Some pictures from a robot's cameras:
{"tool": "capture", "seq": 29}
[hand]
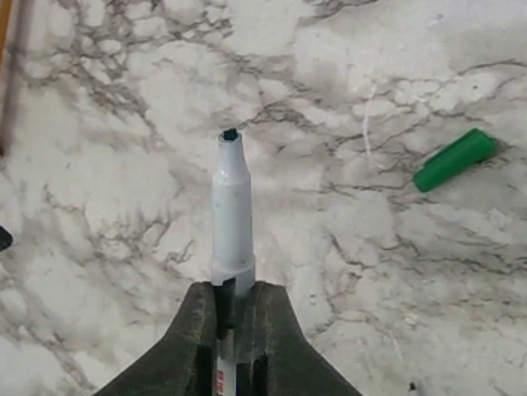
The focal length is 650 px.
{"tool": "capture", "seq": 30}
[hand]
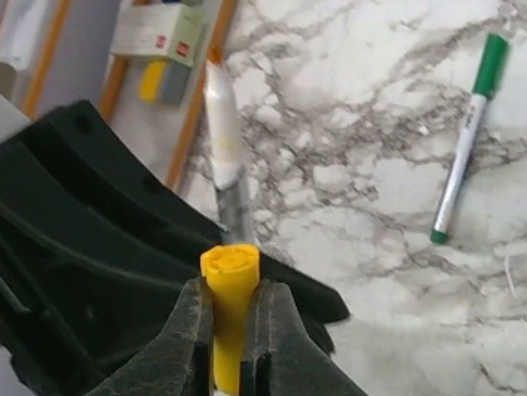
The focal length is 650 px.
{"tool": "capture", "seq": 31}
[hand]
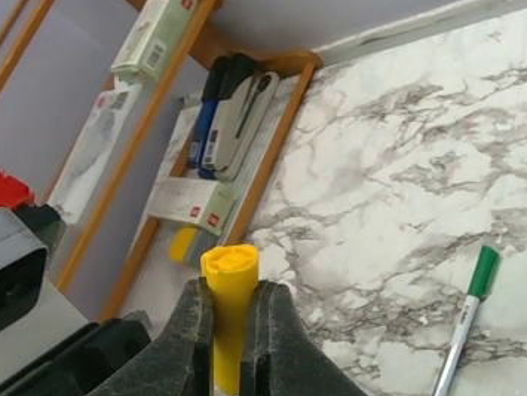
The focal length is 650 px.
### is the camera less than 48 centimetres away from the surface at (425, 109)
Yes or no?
No

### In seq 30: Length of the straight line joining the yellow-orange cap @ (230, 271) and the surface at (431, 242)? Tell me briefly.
~31.0 centimetres

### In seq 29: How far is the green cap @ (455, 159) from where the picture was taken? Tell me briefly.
About 29.9 centimetres.

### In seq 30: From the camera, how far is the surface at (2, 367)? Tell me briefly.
Approximately 74.1 centimetres.

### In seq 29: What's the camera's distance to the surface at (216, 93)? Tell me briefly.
Depth: 40.3 centimetres.

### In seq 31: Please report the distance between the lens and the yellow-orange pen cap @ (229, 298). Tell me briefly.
It's about 13.3 centimetres away.

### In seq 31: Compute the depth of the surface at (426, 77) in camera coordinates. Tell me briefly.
The surface at (426, 77) sits about 64.1 centimetres away.

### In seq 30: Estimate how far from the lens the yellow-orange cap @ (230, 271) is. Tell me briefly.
13.4 centimetres, roughly.

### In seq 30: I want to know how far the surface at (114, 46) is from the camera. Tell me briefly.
It's 70.6 centimetres away.

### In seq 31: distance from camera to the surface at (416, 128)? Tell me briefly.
I'd estimate 61.7 centimetres.

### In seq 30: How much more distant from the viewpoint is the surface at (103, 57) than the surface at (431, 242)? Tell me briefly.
The surface at (103, 57) is 35.4 centimetres farther back.

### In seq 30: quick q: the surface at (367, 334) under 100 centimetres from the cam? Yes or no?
Yes

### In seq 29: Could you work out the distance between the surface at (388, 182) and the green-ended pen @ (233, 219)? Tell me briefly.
Estimated: 21.2 centimetres.

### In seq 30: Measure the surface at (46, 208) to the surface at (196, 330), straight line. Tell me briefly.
10.9 centimetres

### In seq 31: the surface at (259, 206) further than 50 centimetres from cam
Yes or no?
Yes

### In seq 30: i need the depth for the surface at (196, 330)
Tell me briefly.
Looks like 10.9 centimetres.

